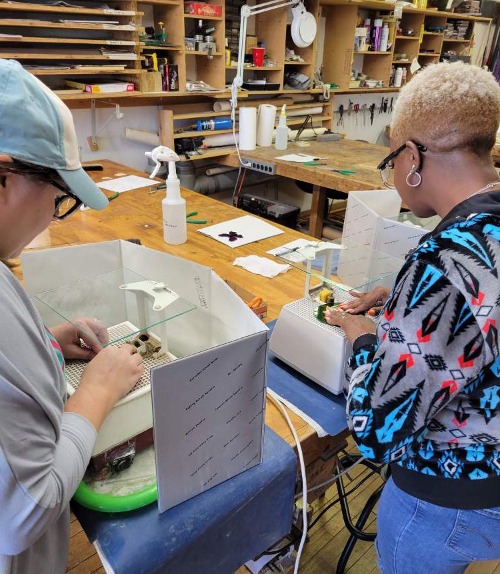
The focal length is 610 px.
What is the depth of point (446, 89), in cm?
100.0
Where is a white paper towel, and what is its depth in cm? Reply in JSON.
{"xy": [261, 266], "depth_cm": 168.0}
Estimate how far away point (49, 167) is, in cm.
85.7
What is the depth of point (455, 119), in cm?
100.2
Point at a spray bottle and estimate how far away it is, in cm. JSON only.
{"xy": [171, 197], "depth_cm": 176.3}
